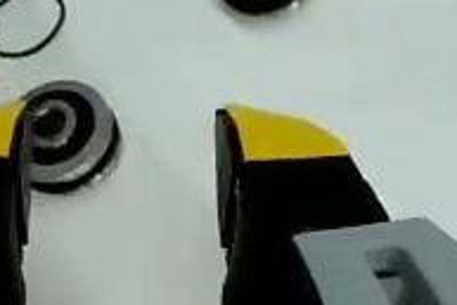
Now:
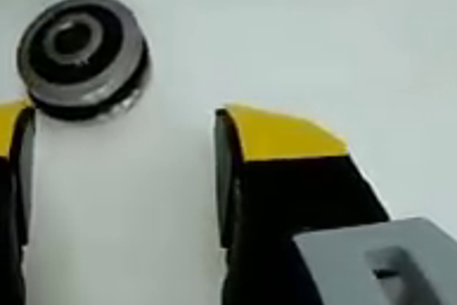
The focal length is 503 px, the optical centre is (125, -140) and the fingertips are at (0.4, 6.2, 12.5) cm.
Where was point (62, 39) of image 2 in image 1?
[40, 124]
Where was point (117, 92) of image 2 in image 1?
[94, 167]
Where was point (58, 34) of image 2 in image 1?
[36, 119]
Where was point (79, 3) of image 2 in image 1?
[53, 89]
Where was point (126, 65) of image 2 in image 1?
[100, 145]
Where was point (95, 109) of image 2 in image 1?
[75, 183]
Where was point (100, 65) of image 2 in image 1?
[76, 145]
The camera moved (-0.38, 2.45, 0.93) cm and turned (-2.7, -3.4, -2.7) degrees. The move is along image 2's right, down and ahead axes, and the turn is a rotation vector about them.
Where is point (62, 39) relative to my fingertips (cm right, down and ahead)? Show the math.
Same point in image 1: (40, 124)
Lens distortion: too large to triangulate
Depth ~ 14.9 cm
Right of the camera ~ -2.0 cm
Down from the camera ~ 5.6 cm
Offset = (right, down, depth) - fingertips = (-2.0, 5.6, 14.9) - (0.4, 6.2, 12.5) = (-2.4, -0.6, 2.4) cm
Would closing now pinch that exact spot? no
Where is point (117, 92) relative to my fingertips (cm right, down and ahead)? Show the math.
Same point in image 1: (94, 167)
Lens distortion: too large to triangulate
Depth ~ 13.5 cm
Right of the camera ~ -0.2 cm
Down from the camera ~ 6.7 cm
Offset = (right, down, depth) - fingertips = (-0.2, 6.7, 13.5) - (0.4, 6.2, 12.5) = (-0.6, 0.5, 1.0) cm
Would closing now pinch that exact spot? maybe
